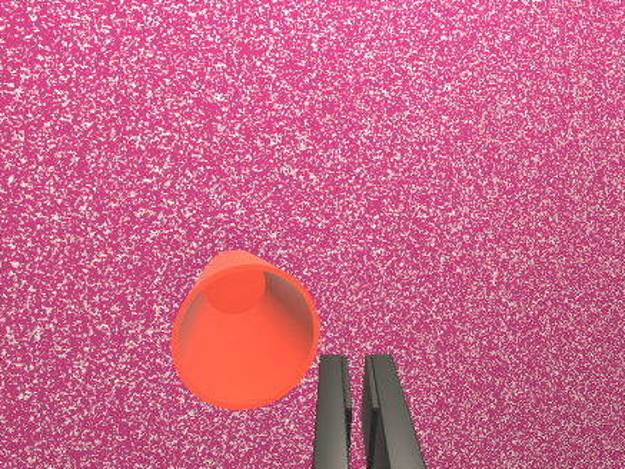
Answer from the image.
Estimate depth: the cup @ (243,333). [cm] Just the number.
29.4
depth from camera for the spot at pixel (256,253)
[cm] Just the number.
32.7
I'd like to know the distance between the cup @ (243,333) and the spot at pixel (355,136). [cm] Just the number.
17.6
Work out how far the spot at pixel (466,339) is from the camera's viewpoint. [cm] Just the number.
38.4
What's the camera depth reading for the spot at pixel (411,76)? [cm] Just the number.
34.0
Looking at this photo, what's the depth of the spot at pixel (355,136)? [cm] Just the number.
33.5
